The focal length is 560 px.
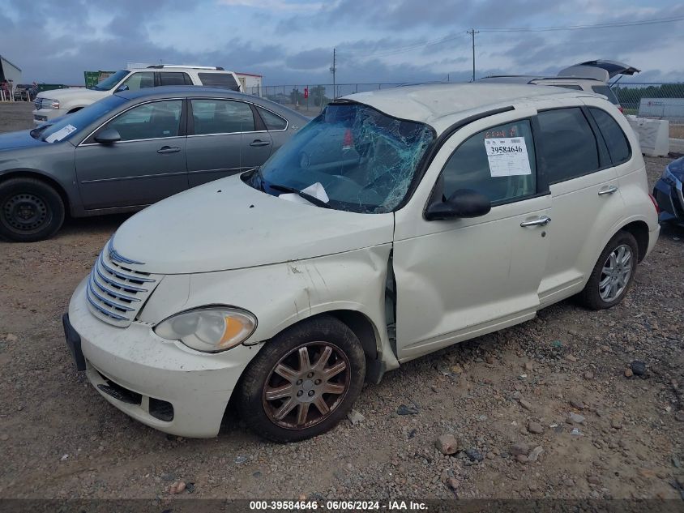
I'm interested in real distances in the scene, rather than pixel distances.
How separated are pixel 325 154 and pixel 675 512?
2758 millimetres

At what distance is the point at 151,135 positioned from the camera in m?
6.48

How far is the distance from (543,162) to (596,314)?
5.19 ft

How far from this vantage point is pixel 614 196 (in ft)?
14.0

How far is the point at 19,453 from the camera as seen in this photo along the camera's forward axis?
2921 mm

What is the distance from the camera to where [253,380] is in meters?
2.74

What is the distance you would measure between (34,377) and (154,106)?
3.88 metres

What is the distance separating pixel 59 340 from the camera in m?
4.04

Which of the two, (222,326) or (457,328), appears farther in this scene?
(457,328)

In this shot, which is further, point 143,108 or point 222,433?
point 143,108

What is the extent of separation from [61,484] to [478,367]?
2.59m

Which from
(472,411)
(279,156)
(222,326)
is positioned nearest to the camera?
(222,326)

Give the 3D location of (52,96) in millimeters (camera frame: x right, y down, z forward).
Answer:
(-6662, -3671, 12872)

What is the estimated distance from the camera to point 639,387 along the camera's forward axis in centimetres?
363

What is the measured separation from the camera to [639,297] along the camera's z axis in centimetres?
499

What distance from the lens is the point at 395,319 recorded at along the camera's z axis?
10.5 feet

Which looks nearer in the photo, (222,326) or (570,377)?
(222,326)

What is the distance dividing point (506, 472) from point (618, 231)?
2435mm

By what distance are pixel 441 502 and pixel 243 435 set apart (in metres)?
1.12

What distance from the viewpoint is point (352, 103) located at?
3949 millimetres

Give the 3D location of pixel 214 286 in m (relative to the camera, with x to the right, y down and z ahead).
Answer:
(-0.63, 0.15, 2.75)

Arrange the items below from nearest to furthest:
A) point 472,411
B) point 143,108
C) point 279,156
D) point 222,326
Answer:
1. point 222,326
2. point 472,411
3. point 279,156
4. point 143,108

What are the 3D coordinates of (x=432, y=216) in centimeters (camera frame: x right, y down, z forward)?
(51, -23, 317)
